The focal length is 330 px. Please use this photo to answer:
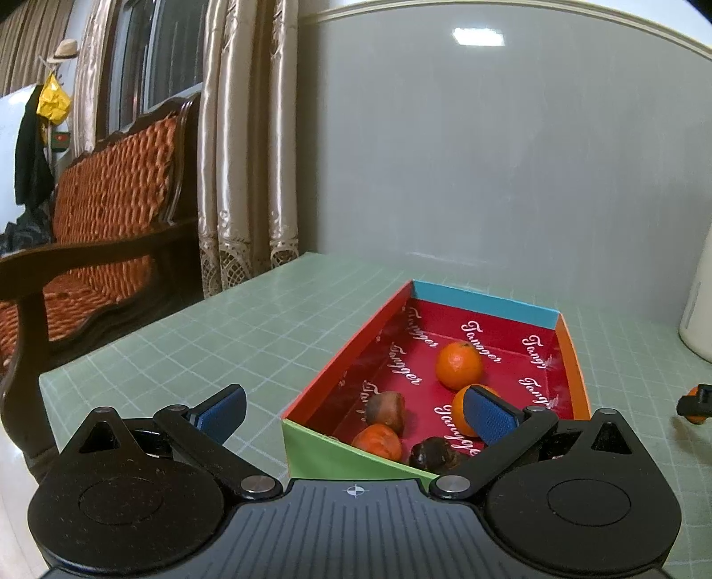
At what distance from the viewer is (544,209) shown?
1.523 feet

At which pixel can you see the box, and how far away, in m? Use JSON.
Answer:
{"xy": [486, 303], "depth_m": 0.321}

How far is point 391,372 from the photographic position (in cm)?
29.0

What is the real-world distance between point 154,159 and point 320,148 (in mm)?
441

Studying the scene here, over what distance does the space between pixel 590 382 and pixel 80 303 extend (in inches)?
45.72

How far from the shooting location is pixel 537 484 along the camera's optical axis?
0.054 meters

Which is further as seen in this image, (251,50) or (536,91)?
(251,50)

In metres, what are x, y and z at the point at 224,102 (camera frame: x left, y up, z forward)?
(0.246, 0.387, 0.508)

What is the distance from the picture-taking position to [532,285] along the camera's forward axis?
1.682 ft

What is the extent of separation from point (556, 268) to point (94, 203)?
1405 mm

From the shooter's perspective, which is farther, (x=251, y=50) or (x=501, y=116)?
(x=251, y=50)

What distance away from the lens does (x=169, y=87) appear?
3.474 ft

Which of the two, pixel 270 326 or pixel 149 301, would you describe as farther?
pixel 149 301

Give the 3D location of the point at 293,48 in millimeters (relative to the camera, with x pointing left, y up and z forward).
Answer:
(120, 513, 506)

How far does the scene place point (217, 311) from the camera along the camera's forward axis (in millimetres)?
392

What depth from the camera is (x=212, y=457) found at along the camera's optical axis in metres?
0.069

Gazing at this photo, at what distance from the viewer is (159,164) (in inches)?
25.97

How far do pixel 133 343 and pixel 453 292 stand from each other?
352 millimetres
